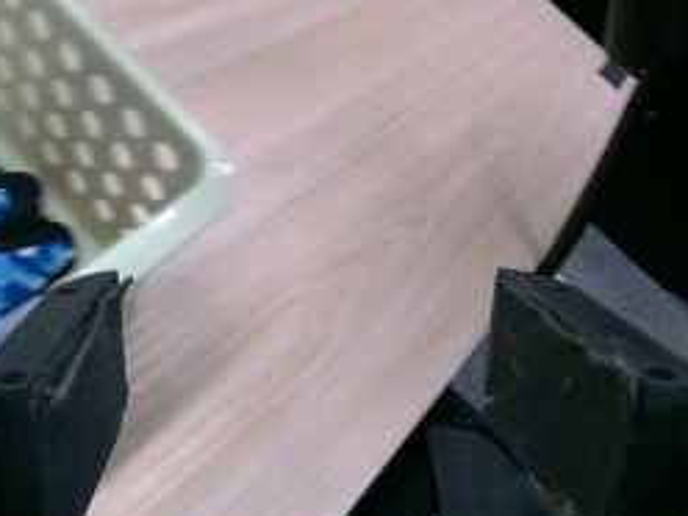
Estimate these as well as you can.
- point (342, 34) depth (inches): 15
- point (442, 253) depth (from camera) (inches): 13
- point (350, 192) vs point (362, 411) nearer: point (362, 411)
- point (320, 506) depth (from camera) (inches): 9
- distance between point (320, 506) and point (442, 253) (inches): 6
